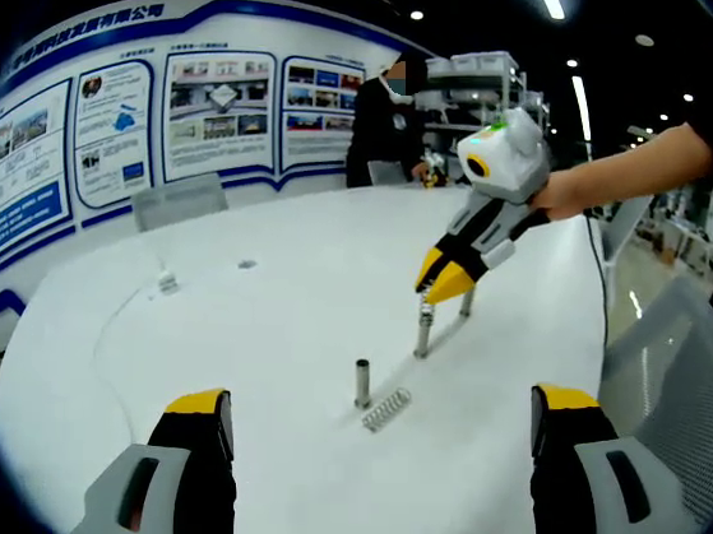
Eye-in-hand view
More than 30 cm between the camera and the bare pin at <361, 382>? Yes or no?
no
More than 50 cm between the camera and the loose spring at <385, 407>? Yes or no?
no
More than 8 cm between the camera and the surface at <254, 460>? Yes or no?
yes
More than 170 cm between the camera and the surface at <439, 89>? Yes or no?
yes
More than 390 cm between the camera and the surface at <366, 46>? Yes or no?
no
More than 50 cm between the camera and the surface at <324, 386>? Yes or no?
no
